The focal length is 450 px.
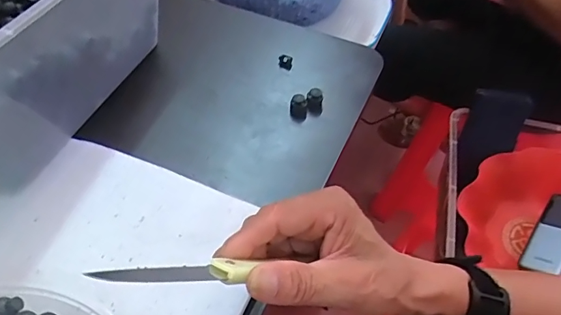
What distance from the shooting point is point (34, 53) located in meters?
0.335

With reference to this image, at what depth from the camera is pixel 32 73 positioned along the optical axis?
338 mm

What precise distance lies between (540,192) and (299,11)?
45.1 centimetres

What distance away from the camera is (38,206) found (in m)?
0.370

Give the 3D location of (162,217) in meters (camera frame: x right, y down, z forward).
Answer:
(-0.095, 0.048, 0.363)

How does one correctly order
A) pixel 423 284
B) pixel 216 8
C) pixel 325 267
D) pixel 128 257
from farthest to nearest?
pixel 216 8, pixel 128 257, pixel 423 284, pixel 325 267

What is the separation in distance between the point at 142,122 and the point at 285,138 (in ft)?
0.499

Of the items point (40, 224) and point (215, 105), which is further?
point (215, 105)

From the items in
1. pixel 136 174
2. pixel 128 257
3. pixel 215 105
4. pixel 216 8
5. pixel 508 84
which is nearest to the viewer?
pixel 128 257

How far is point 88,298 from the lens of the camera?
12.94 inches

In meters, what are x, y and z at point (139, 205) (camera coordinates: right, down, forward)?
(-0.115, 0.039, 0.369)

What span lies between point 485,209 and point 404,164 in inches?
24.28

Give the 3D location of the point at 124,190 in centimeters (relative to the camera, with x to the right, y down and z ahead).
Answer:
(-13.1, 2.8, 37.7)

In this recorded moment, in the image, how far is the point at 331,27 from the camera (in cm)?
75.7

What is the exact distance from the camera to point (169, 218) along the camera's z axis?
0.363 metres

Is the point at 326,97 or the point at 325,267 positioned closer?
the point at 325,267

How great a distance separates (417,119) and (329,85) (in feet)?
2.396

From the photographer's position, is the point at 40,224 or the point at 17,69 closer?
the point at 17,69

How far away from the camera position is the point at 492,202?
70.2 centimetres

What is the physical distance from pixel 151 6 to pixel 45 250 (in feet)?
0.872

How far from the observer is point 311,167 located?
423mm

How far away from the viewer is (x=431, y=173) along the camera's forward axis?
1.152 meters

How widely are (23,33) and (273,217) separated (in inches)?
8.56
